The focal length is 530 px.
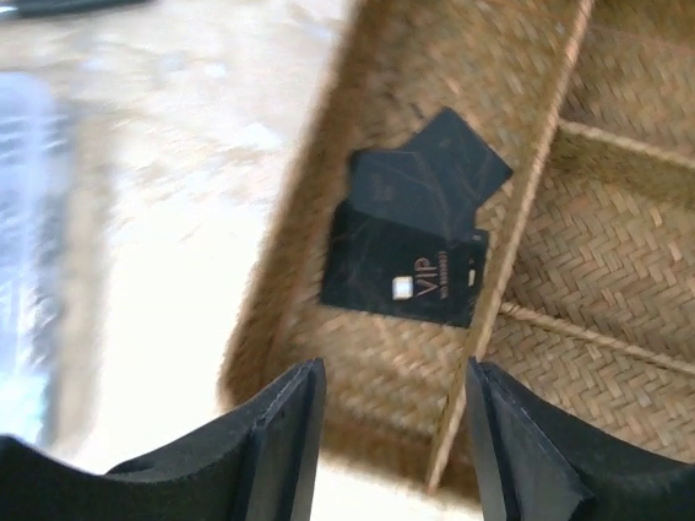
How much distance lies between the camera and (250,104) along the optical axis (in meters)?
0.31

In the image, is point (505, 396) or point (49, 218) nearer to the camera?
point (505, 396)

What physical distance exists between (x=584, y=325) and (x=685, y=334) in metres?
0.05

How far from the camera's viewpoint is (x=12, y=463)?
0.121 ft

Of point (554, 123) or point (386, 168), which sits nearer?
point (554, 123)

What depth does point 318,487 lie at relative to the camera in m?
0.29

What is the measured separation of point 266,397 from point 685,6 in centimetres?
27.2

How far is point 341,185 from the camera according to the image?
29.7cm

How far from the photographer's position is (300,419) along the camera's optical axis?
0.11m

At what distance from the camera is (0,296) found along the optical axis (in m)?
0.28

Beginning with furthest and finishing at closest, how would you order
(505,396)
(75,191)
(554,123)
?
(75,191)
(554,123)
(505,396)

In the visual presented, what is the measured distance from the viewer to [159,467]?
72 mm

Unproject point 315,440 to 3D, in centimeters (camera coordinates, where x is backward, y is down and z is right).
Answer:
(-13.1, 4.4, -0.7)

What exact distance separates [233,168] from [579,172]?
0.19 metres

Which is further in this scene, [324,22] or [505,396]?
[324,22]

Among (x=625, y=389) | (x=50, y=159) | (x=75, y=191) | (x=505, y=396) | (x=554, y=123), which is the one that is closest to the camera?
(x=505, y=396)

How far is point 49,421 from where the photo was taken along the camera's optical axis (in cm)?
30.5

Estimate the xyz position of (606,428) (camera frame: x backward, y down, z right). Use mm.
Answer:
(-266, 88, 136)

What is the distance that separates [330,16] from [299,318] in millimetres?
176

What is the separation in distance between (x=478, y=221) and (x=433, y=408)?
0.10 m

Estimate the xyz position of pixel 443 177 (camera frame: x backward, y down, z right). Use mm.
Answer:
(-290, -46, 53)

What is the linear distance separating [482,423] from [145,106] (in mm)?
282

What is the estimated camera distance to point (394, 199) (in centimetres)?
29.3
